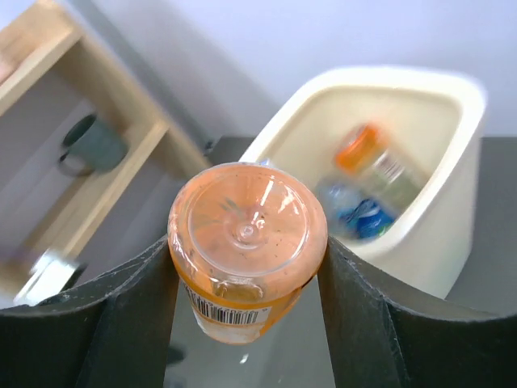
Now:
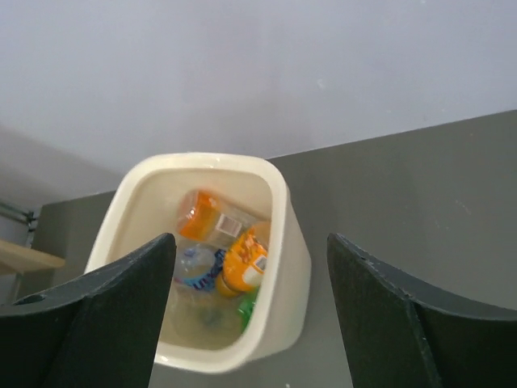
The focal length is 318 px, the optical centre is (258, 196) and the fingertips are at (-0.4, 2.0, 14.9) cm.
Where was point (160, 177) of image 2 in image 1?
[333, 96]
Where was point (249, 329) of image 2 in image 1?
[390, 229]
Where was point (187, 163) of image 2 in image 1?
[369, 80]
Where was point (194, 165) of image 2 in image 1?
[375, 83]
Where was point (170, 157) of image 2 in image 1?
[353, 70]
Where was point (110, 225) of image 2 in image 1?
[267, 133]
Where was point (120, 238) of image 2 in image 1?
[274, 149]
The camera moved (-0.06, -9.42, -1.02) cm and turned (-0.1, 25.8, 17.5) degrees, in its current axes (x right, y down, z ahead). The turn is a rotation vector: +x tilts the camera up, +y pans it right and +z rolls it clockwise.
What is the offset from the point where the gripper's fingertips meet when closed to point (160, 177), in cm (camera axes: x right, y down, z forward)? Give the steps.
Match in image 1: (333, 96)
Lens distortion: small
Without the rotation = (333, 96) rotated by (0.1, -25.8, -17.5) degrees = (155, 98)
Shift in y = 98 − 177 = -79 px
Pixels from centre = 98 − 196 = -98 px
Depth = (focal length × move down − pixels from centre × move ahead) / shift = (318 × (-9.42) − (-98) × (-1.02)) / (-79) = (-2995.56 − 99.96) / (-79) = -3095.52 / (-79) = 39.2 cm
Right of the camera = (x − centre x) × depth / focal length = (160 − 258) × 39.2 / 318 = -12.1 cm
Down from the camera = (y − centre y) × depth / focal length = (177 − 196) × 39.2 / 318 = -2.3 cm
From the fingertips = (right, down, depth) − fingertips = (-12.1, -2.3, 39.2) − (-0.4, 2.0, 14.9) = (-11.7, -4.3, 24.3) cm
Would closing now pinch that exact spot? no
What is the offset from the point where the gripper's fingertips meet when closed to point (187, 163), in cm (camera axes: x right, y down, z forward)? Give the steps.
Match in image 1: (369, 80)
Lens distortion: small
Without the rotation = (369, 80) rotated by (0.1, -25.8, -17.5) degrees = (185, 77)
Shift in y = 77 − 163 = -86 px
Pixels from centre = 77 − 196 = -119 px
Depth = (focal length × move down − pixels from centre × move ahead) / shift = (318 × (-9.42) − (-119) × (-1.02)) / (-86) = (-2995.56 − 121.38) / (-86) = -3116.94 / (-86) = 36.2 cm
Right of the camera = (x − centre x) × depth / focal length = (187 − 258) × 36.2 / 318 = -8.1 cm
Down from the camera = (y − centre y) × depth / focal length = (163 − 196) × 36.2 / 318 = -3.8 cm
From the fingertips = (right, down, depth) − fingertips = (-8.1, -3.8, 36.2) − (-0.4, 2.0, 14.9) = (-7.7, -5.8, 21.3) cm
Would closing now pinch that exact spot? no
